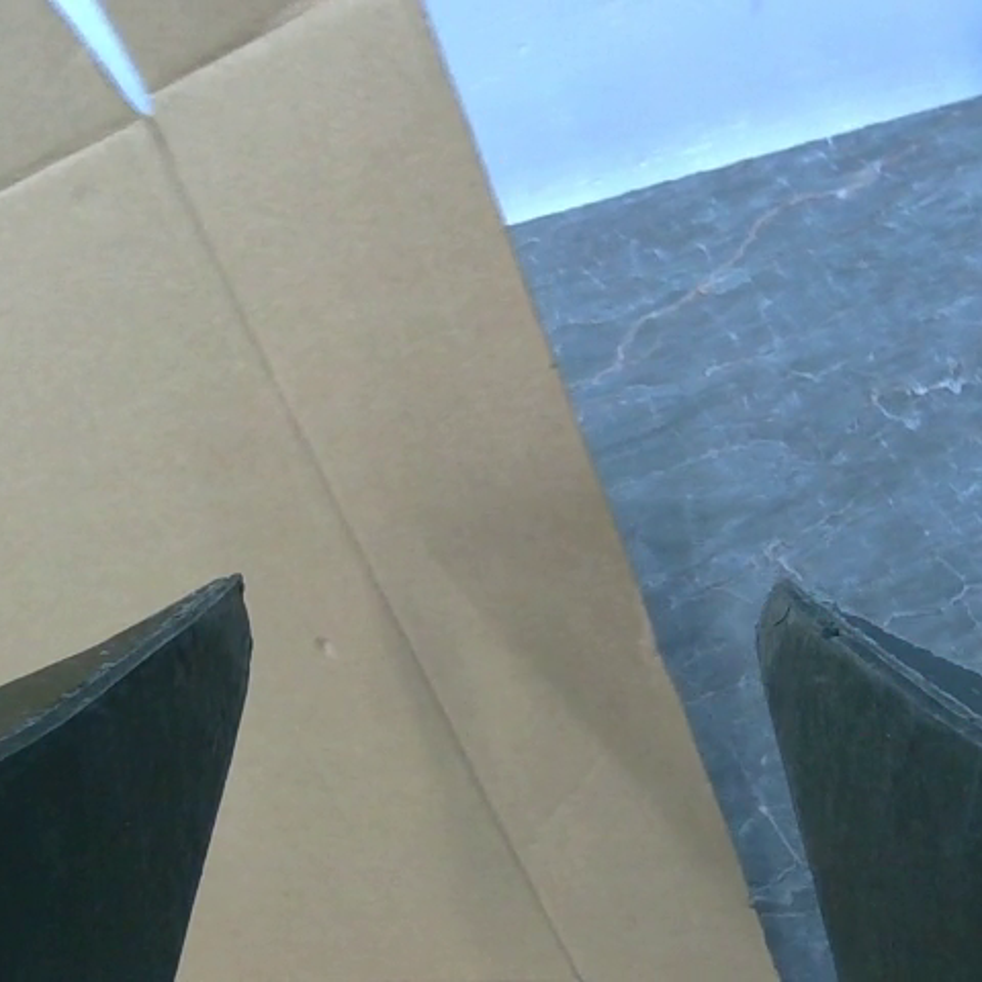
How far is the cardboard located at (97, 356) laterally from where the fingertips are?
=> left by 8.9 centimeters
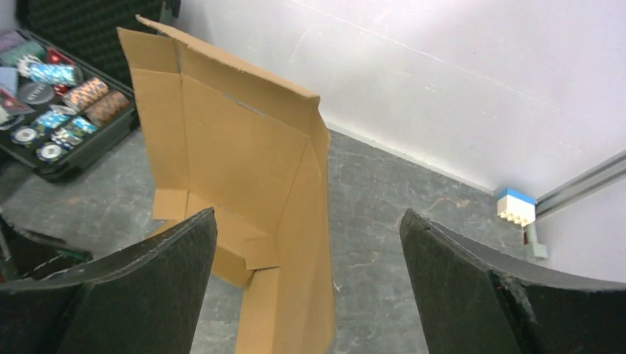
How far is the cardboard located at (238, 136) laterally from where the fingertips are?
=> left by 9.8 centimeters
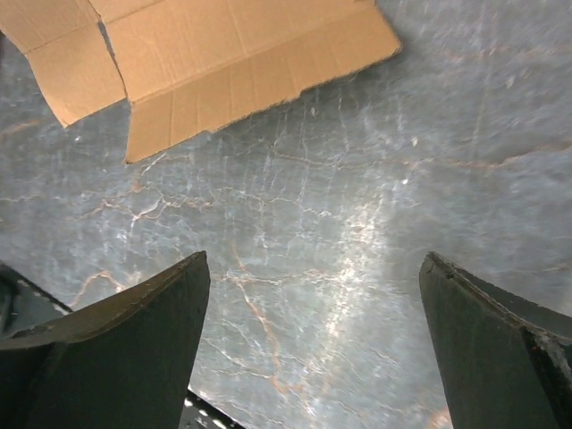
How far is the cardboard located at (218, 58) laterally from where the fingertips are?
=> left by 6.5 centimeters
